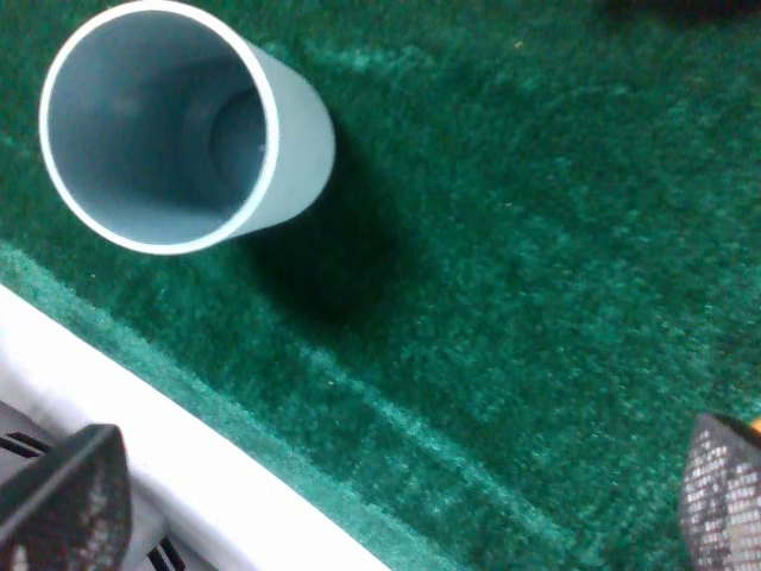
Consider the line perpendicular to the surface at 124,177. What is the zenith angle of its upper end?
90°.

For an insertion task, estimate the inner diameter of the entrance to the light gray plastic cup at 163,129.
6.6 centimeters.

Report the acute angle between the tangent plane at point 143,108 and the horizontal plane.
89°.

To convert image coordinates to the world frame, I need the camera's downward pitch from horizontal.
77°.

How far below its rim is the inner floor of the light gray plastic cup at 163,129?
10.3 centimeters.

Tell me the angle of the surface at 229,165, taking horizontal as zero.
2°.

